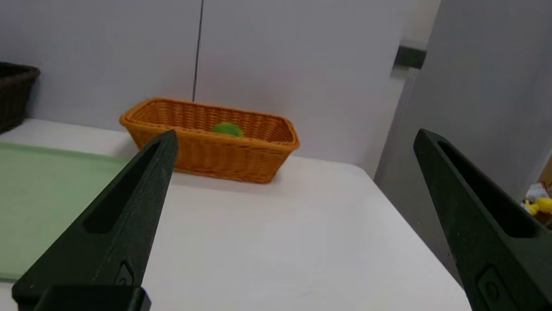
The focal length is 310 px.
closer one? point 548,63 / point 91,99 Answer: point 91,99
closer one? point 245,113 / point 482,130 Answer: point 245,113
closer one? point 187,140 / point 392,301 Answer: point 392,301
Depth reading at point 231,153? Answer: 0.50 m
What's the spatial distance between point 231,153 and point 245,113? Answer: 0.17 m
